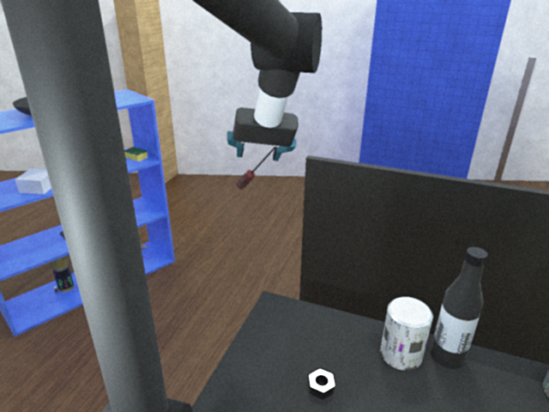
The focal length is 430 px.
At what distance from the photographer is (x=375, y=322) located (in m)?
0.857

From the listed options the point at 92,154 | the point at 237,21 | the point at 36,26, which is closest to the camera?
the point at 36,26

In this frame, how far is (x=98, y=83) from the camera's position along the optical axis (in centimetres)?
26.7

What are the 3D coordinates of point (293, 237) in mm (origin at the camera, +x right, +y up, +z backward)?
(109, -177, -2411)

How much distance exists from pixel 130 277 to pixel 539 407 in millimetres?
703

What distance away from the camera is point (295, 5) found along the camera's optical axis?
2.578 meters

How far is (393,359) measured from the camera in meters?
0.747

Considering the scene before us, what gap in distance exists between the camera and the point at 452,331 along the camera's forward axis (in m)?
0.721

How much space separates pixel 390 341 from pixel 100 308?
1.793 feet

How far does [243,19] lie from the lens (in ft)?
1.333

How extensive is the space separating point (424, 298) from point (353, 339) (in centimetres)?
45.0

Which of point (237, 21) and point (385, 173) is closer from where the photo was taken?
point (237, 21)

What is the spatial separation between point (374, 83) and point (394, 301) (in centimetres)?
154.3

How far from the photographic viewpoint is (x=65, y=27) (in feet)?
0.794

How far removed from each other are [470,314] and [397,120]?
155.7cm

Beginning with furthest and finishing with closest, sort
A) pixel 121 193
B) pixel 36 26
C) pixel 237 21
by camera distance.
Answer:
1. pixel 237 21
2. pixel 121 193
3. pixel 36 26

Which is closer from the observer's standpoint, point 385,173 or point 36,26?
point 36,26

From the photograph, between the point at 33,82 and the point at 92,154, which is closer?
the point at 33,82

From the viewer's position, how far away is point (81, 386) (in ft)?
5.054

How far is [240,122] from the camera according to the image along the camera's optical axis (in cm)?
63.2

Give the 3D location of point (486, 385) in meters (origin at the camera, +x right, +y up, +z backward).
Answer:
(0.362, -0.307, -0.727)

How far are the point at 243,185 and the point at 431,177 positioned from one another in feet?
1.612

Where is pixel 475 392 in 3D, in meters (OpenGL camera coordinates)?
(0.338, -0.313, -0.715)
